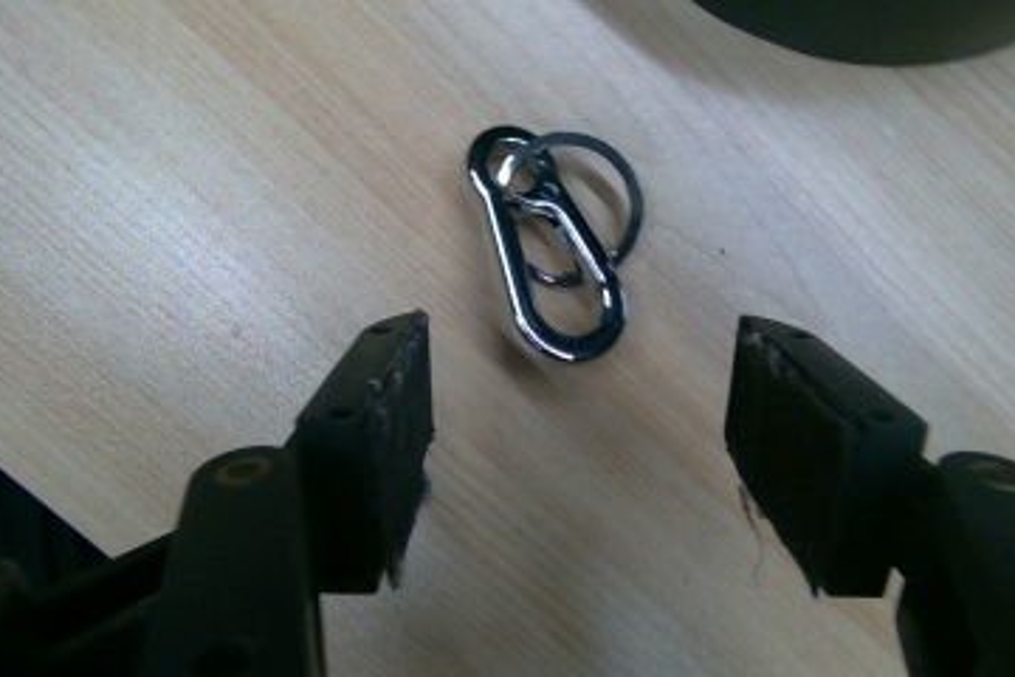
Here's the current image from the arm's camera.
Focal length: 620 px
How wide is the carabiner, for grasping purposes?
around 3.1 centimeters
